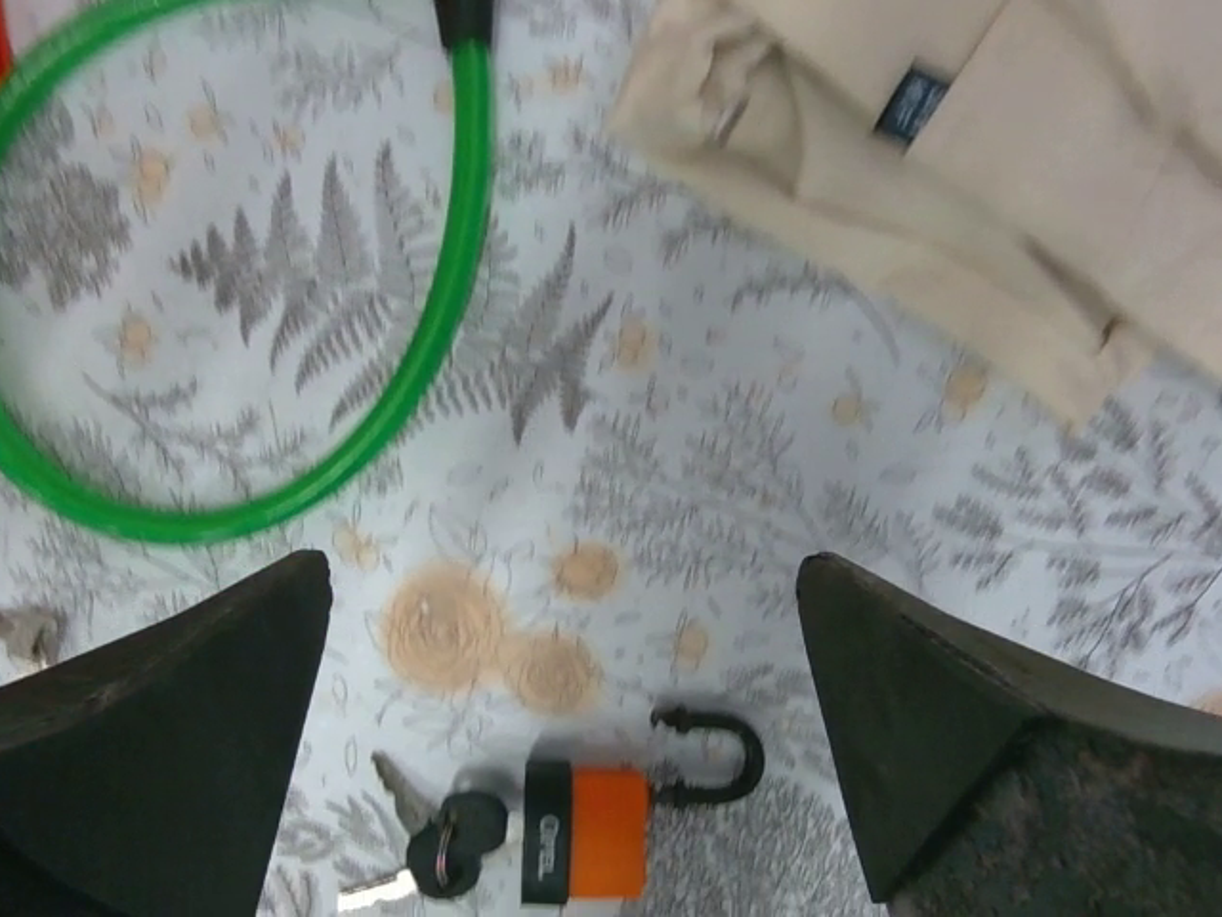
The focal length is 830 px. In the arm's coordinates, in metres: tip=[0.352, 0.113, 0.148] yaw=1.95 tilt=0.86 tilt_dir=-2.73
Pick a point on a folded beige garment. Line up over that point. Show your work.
Folded beige garment: pixel (1087, 172)
Spot straight below the gripper: (584, 513)
Error right in the image ≈ 0.150 m
Error up in the image ≈ 0.103 m
Image right, in the arm's axes = (cos(yaw), sin(yaw)) = (cos(1.95), sin(1.95)) = (-0.370, 0.929)
Image up, in the arm's axes = (-sin(yaw), cos(yaw)) = (-0.929, -0.370)
Move = error right · image right + error up · image up = 0.150 · (-0.370, 0.929) + 0.103 · (-0.929, -0.370) = (-0.151, 0.101) m
Target = tip + move = (0.352, 0.113) + (-0.151, 0.101) = (0.201, 0.214) m
Length of the move = √((-0.151)² + 0.101²) = 0.182 m
Already lined up (within 0.02 m)? 0.182 ≥ 0.02, so no
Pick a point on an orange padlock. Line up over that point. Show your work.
Orange padlock: pixel (585, 828)
Spot straight below the gripper: (584, 513)
Error right in the image ≈ -0.001 m
Error up in the image ≈ -0.104 m
Image right, in the arm's axes = (cos(yaw), sin(yaw)) = (cos(1.95), sin(1.95)) = (-0.370, 0.929)
Image up, in the arm's axes = (-sin(yaw), cos(yaw)) = (-0.929, -0.370)
Move = error right · image right + error up · image up = -0.001 · (-0.370, 0.929) + (-0.104) · (-0.929, -0.370) = (0.097, 0.038) m
Target = tip + move = (0.352, 0.113) + (0.097, 0.038) = (0.449, 0.151) m
Length of the move = √(0.097² + 0.038²) = 0.104 m
Already lined up (within 0.02 m)? 0.104 ≥ 0.02, so no
